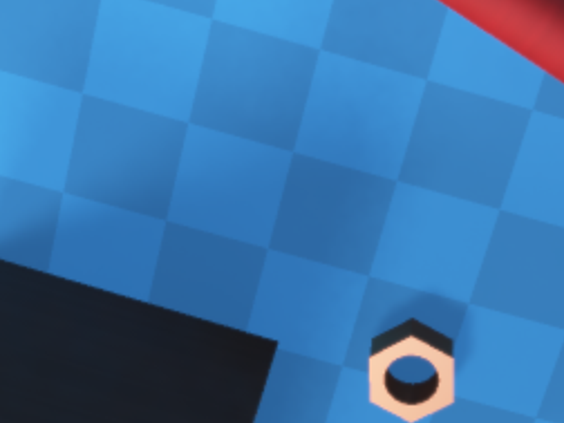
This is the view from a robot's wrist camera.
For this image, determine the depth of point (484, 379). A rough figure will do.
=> around 207 millimetres
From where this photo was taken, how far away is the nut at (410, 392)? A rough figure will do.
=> around 206 millimetres
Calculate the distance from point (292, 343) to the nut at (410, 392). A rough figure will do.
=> around 26 millimetres
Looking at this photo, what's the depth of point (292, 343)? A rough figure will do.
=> around 210 millimetres
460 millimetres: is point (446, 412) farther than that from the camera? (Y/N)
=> N
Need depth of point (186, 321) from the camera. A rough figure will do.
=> around 208 millimetres
